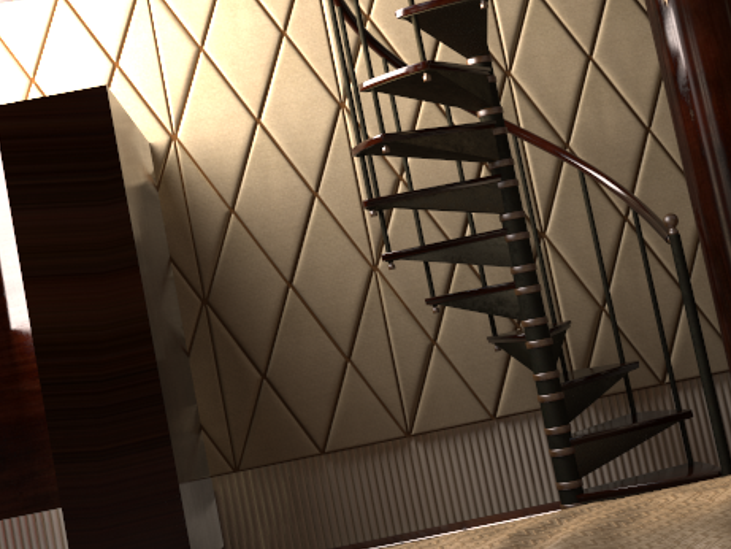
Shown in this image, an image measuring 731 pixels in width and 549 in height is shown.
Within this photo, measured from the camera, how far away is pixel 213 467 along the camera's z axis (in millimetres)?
4874

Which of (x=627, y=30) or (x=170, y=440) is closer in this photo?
(x=170, y=440)

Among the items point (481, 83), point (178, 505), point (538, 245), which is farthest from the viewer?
point (538, 245)

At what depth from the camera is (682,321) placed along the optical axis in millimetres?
4989

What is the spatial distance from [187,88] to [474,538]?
2.67 metres

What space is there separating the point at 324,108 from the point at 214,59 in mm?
426

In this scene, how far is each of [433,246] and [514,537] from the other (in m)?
2.01

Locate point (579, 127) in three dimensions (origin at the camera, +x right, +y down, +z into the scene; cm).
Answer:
(76, -52, 499)

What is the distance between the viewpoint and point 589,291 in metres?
4.99

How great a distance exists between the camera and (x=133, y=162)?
4.11 meters

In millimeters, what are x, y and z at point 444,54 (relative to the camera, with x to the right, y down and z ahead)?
(283, -782, 4974)

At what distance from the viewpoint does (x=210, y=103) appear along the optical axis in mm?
4917

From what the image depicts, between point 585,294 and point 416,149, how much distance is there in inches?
40.2

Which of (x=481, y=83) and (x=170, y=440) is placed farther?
(x=481, y=83)

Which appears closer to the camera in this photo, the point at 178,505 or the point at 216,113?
the point at 178,505

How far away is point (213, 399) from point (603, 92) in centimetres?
175

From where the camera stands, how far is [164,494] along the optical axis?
3659 millimetres

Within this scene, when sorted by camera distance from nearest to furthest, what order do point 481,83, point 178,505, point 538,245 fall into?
point 178,505, point 481,83, point 538,245

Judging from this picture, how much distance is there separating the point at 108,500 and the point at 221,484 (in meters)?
1.27

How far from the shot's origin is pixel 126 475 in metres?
3.66

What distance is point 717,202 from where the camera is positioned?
162 inches

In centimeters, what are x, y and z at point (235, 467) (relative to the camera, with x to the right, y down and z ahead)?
(-45, 66, 489)

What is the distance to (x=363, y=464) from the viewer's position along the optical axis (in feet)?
16.1
